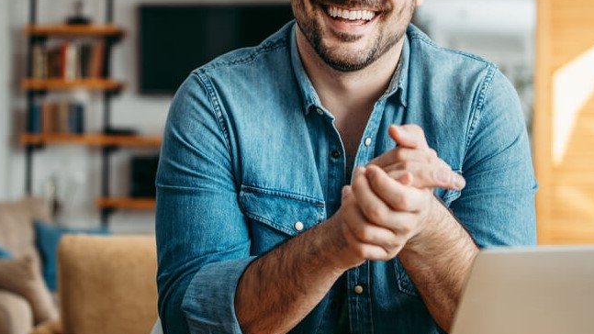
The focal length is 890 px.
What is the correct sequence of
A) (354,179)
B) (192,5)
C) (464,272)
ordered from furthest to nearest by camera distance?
(192,5) > (464,272) > (354,179)

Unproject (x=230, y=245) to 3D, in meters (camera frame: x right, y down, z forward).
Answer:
(-0.09, 0.11, 1.21)

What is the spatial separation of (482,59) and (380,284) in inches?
16.0

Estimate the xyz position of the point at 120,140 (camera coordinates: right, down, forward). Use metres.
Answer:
(-1.13, -0.17, 5.65)

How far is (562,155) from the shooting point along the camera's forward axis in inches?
181

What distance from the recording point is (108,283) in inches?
97.1

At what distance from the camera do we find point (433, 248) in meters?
1.08

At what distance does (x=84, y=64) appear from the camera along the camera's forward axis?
18.9 feet

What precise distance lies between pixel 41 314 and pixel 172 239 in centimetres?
238

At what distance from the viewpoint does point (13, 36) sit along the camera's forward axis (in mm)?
5972

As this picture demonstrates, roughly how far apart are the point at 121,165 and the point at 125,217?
35 cm

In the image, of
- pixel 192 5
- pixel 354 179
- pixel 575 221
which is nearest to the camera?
pixel 354 179

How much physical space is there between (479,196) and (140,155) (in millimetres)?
4747

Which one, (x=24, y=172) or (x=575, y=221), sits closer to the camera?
(x=575, y=221)

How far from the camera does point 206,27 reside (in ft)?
19.0

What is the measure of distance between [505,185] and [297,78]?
0.35 metres

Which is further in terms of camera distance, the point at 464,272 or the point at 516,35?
the point at 516,35

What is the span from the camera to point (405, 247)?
1.08 meters

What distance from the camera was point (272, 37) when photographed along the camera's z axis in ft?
4.72

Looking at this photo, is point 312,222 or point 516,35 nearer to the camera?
point 312,222

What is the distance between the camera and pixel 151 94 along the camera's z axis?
5940 millimetres

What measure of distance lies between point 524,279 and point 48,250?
4.40m

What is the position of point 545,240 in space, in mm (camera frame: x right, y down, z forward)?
(1269, 374, 4600)
